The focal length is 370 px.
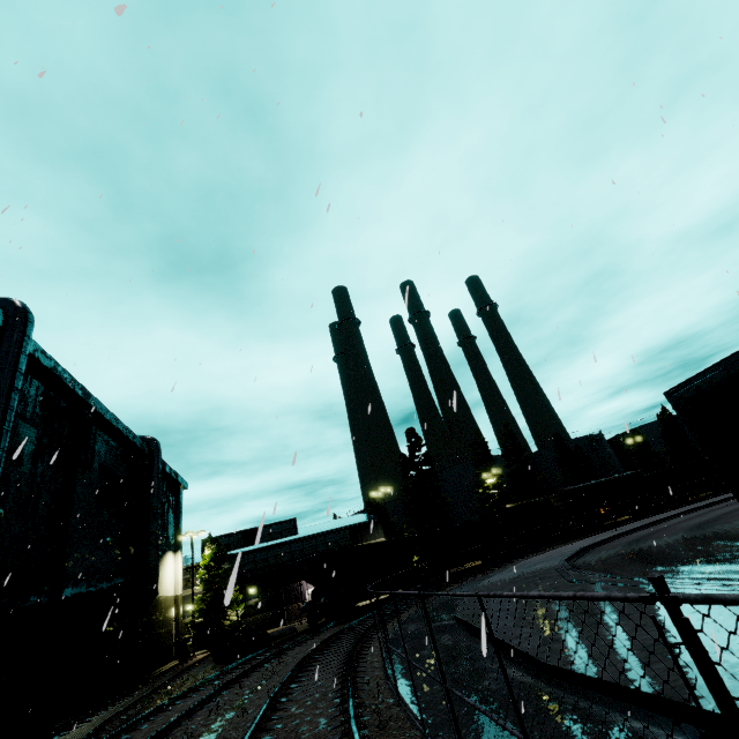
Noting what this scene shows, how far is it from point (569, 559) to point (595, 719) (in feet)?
76.2

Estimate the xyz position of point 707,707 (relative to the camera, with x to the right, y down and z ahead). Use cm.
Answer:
(414, 414, 453)

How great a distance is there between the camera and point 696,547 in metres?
16.7

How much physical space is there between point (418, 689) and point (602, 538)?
31.0 m

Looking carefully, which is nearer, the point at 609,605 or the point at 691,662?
the point at 691,662

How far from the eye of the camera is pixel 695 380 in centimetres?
548

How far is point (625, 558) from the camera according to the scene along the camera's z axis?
64.1 ft

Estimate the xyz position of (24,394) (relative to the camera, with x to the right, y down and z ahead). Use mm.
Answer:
(-16732, 1205, 17938)

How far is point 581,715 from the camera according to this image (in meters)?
5.49

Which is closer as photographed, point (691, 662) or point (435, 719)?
point (691, 662)

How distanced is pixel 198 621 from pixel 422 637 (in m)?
27.5

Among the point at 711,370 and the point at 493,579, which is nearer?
the point at 711,370

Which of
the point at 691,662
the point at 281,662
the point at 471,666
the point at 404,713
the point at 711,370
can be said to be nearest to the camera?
the point at 711,370

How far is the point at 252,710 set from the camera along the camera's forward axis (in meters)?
9.95

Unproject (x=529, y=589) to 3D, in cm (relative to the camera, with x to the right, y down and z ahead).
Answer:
(711, 979, 1644)

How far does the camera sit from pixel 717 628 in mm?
6703

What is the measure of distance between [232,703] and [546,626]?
10.0 m

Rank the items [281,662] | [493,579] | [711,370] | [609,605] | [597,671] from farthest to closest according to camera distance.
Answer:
[493,579] → [281,662] → [609,605] → [597,671] → [711,370]

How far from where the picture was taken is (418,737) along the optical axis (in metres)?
6.00

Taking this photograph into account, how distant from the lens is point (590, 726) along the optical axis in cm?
511

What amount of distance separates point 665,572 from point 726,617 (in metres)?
8.18

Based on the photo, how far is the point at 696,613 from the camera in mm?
7730

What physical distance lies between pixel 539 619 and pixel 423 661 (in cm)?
361
